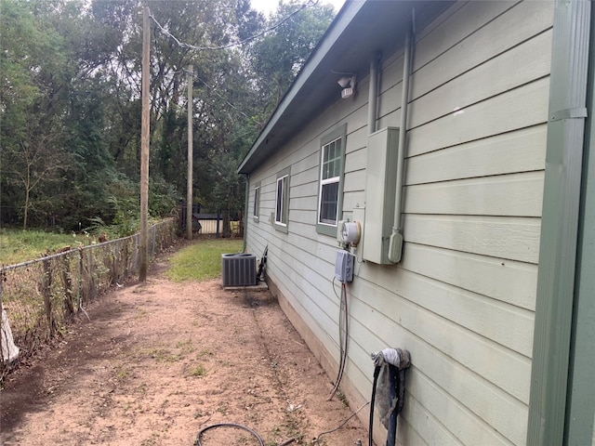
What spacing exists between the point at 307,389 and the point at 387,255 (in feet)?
5.79

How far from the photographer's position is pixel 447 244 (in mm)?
1980

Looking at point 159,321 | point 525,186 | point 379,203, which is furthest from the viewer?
point 159,321

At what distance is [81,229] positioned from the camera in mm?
18984

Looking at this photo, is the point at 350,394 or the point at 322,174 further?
the point at 322,174

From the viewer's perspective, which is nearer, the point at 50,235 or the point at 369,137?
the point at 369,137

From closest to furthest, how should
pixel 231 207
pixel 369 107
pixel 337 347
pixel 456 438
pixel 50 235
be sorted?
1. pixel 456 438
2. pixel 369 107
3. pixel 337 347
4. pixel 50 235
5. pixel 231 207

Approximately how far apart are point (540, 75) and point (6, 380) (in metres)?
4.30

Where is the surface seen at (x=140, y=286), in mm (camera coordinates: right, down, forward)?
(-3168, 1288, 8055)

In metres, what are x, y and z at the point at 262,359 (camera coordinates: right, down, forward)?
(-0.38, 1.47, 4.31)

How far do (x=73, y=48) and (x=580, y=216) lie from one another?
89.0ft

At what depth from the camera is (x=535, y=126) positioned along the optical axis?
147 centimetres

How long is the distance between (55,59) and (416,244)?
73.3ft

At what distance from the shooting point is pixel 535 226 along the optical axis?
1.43 meters

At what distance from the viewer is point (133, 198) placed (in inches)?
763

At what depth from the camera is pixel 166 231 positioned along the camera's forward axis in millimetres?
15430

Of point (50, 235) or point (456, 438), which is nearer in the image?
point (456, 438)

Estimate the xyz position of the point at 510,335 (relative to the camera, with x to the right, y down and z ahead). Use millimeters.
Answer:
(812, 430, 1517)

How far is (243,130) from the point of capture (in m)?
21.9

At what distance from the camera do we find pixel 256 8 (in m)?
27.3

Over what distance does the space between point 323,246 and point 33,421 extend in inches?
111

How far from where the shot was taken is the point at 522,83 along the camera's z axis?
1.55 meters

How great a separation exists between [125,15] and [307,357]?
26.0m
